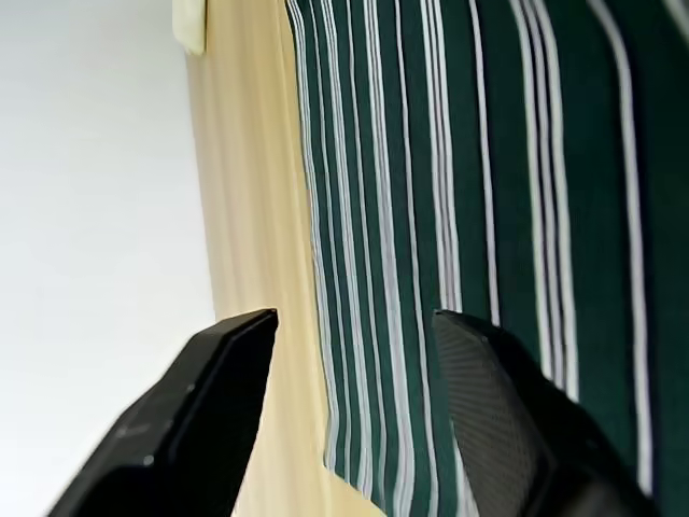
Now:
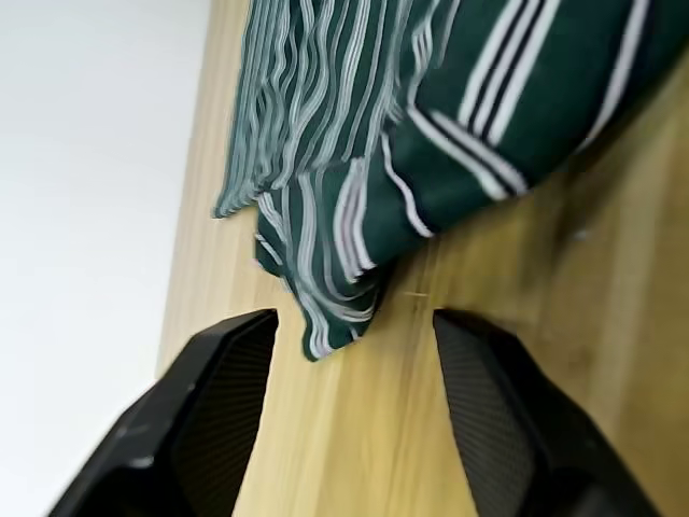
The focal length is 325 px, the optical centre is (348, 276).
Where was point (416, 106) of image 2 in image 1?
moved
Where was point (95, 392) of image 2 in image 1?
out of view
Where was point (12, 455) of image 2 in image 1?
out of view
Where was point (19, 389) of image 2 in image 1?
out of view
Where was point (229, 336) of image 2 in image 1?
on the gripper
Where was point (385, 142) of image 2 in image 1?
moved
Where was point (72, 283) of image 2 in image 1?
out of view
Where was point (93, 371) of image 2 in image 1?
out of view
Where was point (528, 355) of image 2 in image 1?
on the gripper
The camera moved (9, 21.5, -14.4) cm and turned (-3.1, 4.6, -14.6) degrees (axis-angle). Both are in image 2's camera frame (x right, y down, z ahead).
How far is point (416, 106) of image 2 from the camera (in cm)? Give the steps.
Same point in image 1: it moved, so can't triangulate
Estimated depth ≈ 8.9 cm
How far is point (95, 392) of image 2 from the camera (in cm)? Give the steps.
Same point in image 1: out of view, so can't triangulate
Estimated depth ≈ 58.7 cm
